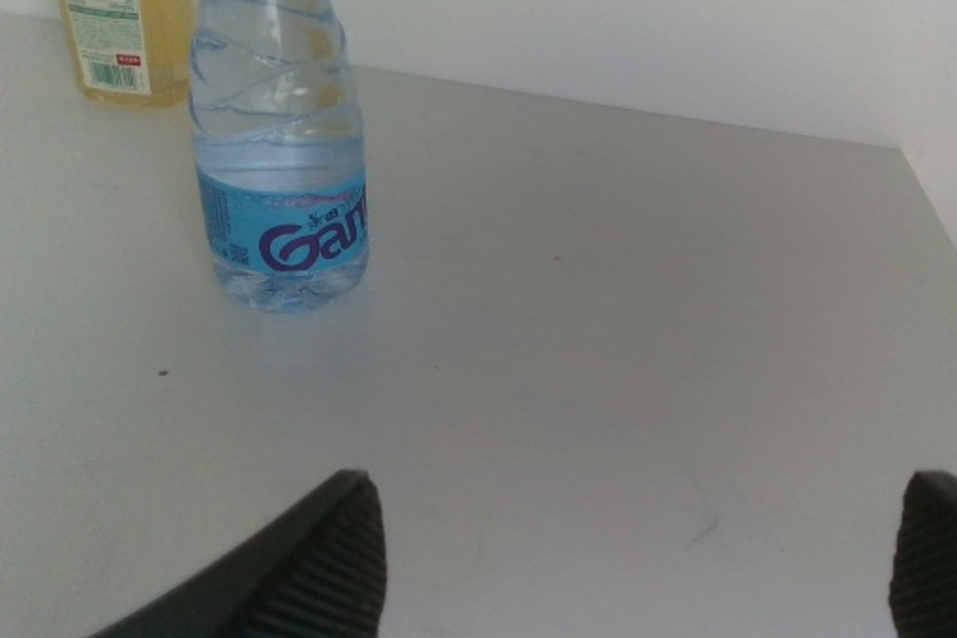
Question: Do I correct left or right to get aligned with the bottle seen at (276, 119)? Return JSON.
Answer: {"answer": "left"}

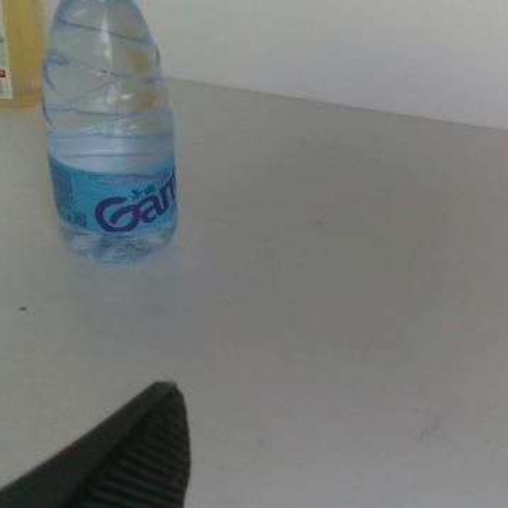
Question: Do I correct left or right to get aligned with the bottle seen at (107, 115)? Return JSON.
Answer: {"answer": "left"}

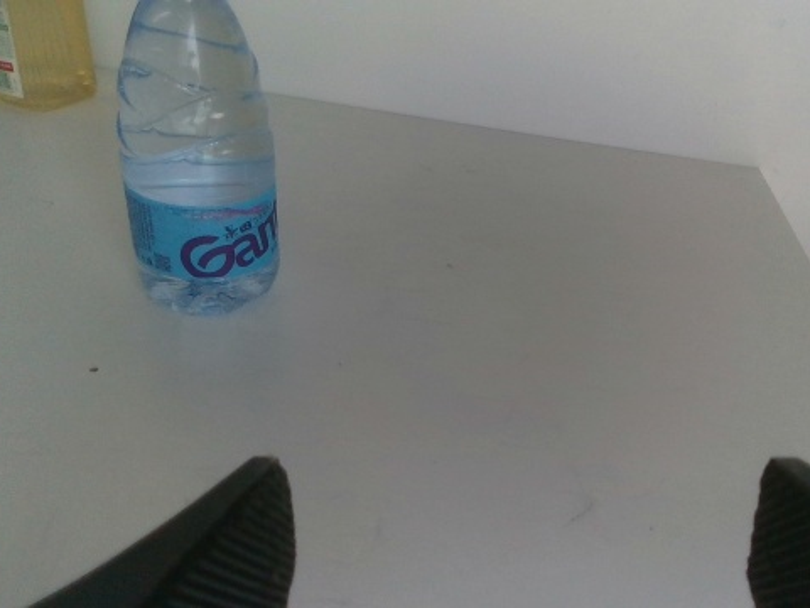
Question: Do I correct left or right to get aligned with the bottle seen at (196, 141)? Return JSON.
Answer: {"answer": "left"}

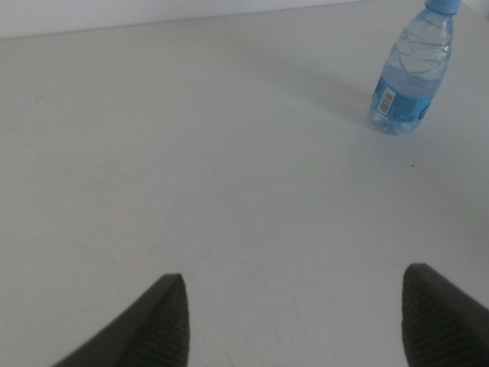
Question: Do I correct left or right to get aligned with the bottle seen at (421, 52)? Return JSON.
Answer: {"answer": "right"}

